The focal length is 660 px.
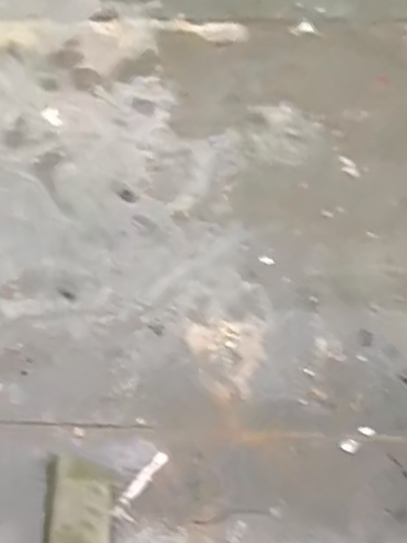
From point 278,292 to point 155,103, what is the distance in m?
0.404

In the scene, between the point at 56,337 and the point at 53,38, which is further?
the point at 53,38

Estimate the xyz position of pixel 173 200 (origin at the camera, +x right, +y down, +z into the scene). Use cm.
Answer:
(-4.5, -9.6, 98.2)

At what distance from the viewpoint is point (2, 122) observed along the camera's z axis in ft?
3.498

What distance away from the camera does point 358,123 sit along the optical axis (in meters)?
1.117

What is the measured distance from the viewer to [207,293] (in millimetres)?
883

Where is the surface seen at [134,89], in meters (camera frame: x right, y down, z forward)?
(-0.115, -0.284, 1.128)

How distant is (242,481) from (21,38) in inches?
34.58

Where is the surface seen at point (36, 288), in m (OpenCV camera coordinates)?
(-0.221, 0.023, 0.867)

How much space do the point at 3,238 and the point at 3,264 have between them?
43mm

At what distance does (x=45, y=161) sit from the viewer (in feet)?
3.387

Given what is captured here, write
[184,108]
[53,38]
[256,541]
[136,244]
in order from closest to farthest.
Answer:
[256,541], [136,244], [184,108], [53,38]

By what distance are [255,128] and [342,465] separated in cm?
55.8

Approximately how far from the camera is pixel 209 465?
0.726 m

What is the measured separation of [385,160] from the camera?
1.055 metres

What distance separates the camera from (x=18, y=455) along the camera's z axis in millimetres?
724

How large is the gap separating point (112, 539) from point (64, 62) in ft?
2.723

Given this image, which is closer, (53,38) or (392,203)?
(392,203)

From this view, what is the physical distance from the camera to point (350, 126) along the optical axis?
3.633ft

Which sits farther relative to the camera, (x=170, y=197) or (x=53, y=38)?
(x=53, y=38)

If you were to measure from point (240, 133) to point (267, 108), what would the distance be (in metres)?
0.080

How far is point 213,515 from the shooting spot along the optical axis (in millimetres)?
690

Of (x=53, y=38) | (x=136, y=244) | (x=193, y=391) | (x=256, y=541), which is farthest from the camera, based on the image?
(x=53, y=38)
